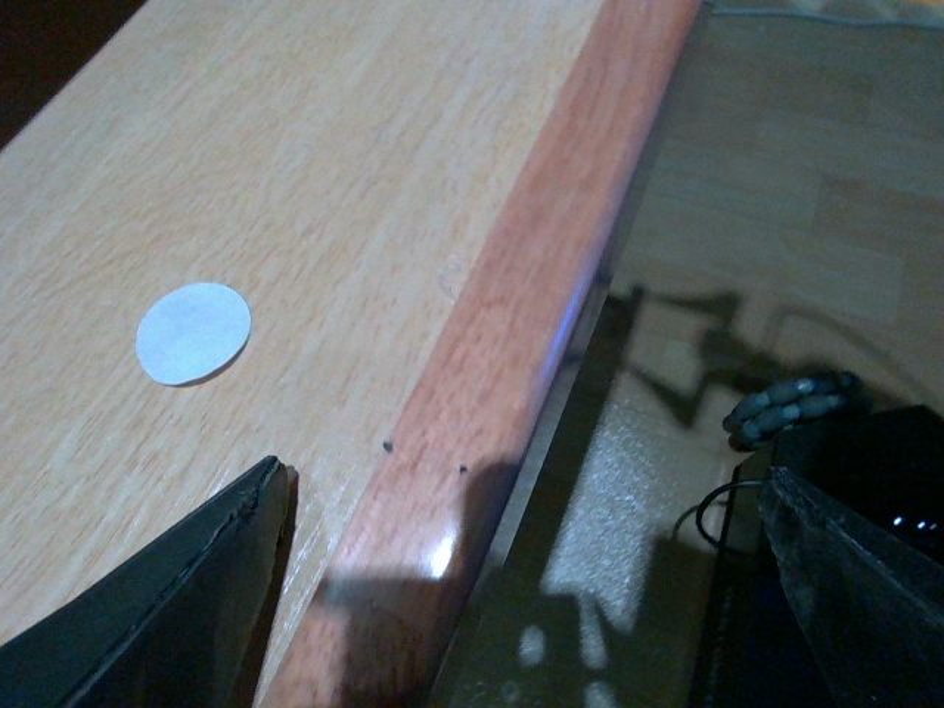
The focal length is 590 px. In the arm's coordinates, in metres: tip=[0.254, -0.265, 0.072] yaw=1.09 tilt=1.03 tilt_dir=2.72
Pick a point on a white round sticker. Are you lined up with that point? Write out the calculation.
White round sticker: at (192, 334)
Going straight down, the gripper lands at: (522, 486)
Offset right in the picture ≈ -0.070 m
Offset up in the picture ≈ 0.035 m
Picture right, in the arm's axes = (cos(yaw), sin(yaw)) = (cos(1.09), sin(1.09)) = (0.462, 0.887)
Picture up, in the arm's axes = (-sin(yaw), cos(yaw)) = (-0.887, 0.462)
Move = offset right × picture right + offset up × picture up = -0.070 × (0.462, 0.887) + 0.035 × (-0.887, 0.462) = (-0.063, -0.046) m
Goal = tip + move = (0.254, -0.265) + (-0.063, -0.046) = (0.191, -0.311) m
Length of the move = √((-0.063)² + (-0.046)²) = 0.078 m
Lined up (within 0.02 m)? 0.078 ≥ 0.02, so no
